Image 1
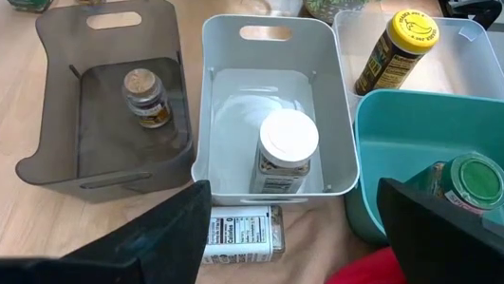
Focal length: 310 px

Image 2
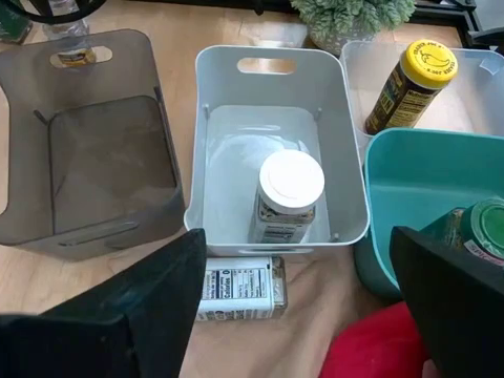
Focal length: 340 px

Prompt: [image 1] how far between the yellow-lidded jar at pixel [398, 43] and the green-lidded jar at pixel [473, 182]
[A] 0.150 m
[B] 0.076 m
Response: A

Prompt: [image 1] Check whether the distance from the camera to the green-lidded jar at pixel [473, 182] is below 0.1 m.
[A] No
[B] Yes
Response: A

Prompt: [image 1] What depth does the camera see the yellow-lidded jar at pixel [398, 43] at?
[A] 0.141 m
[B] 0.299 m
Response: B

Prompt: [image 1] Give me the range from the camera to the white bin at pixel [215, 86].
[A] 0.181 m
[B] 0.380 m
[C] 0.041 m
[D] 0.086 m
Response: B

